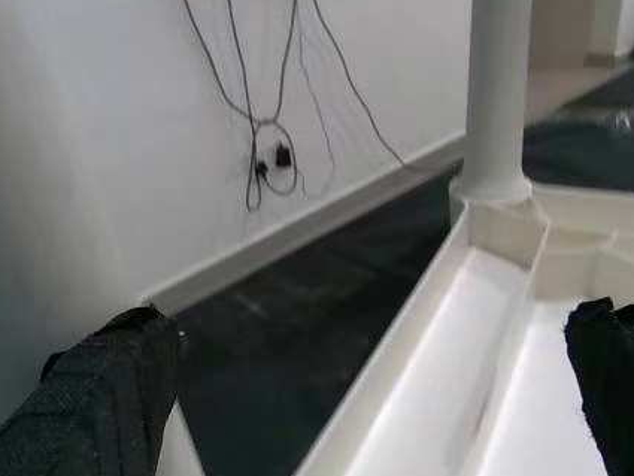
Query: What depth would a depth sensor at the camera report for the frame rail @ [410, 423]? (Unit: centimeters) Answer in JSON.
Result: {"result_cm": 26.0}
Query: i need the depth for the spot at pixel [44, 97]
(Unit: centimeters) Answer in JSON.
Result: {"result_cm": 8.3}
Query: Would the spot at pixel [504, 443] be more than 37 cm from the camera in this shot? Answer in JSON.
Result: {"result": false}
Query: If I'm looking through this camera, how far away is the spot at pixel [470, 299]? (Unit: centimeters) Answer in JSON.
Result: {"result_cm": 33.4}
